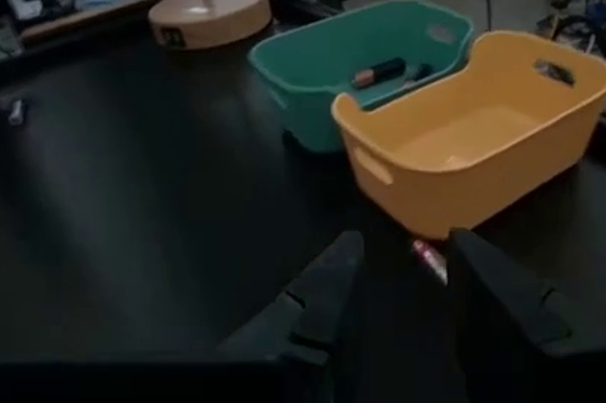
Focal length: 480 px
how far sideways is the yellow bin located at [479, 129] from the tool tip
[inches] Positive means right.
+3
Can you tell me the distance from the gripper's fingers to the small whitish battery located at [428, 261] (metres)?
0.15
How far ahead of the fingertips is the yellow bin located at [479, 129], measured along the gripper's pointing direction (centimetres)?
24
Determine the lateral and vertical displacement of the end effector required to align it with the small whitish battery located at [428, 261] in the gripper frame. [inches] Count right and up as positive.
+1, -3
